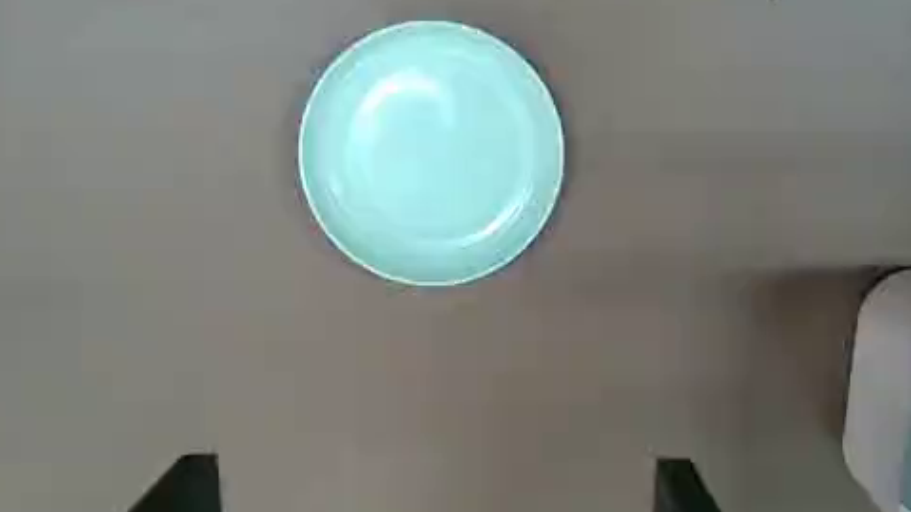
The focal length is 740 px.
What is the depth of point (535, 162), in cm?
56.7
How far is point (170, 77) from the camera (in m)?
0.564
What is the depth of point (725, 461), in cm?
63.2
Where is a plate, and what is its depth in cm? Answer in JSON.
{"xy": [432, 147], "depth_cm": 56.8}
